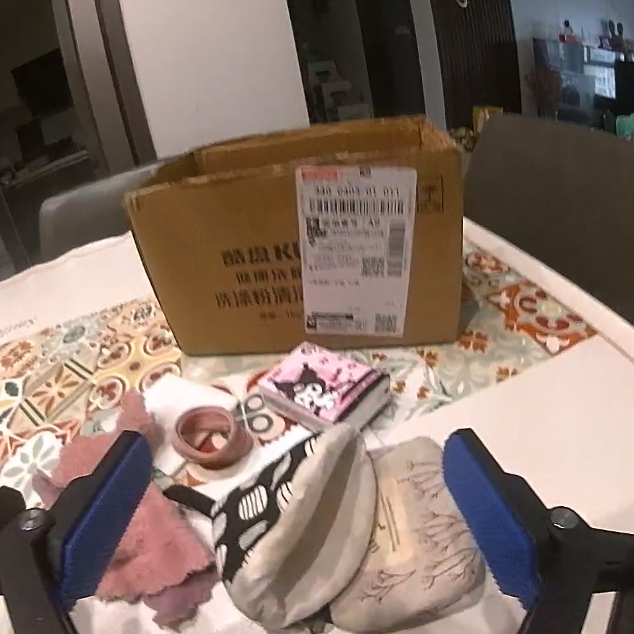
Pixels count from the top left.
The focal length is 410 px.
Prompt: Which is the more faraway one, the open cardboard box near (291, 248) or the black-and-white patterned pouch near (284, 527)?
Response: It would be the open cardboard box.

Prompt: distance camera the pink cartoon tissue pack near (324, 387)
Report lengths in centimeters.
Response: It's about 24.6 cm away.

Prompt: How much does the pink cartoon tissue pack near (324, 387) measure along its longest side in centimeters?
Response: Around 7.9 cm, longest side.

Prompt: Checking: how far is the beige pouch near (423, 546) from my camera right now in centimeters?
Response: Maybe 16.0 cm.

